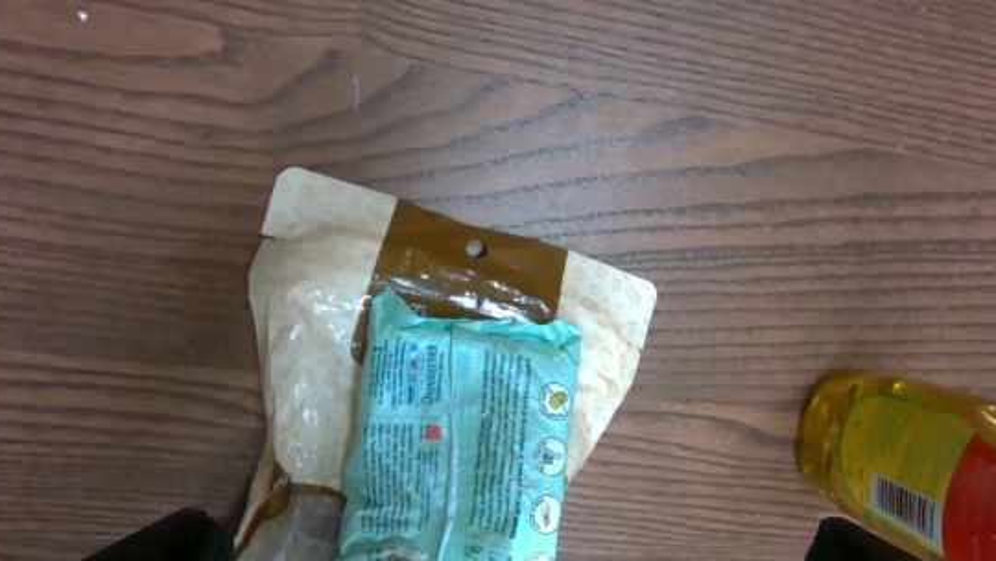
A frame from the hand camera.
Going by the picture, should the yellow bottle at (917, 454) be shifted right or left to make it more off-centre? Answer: right
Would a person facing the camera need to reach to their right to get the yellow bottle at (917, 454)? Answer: no
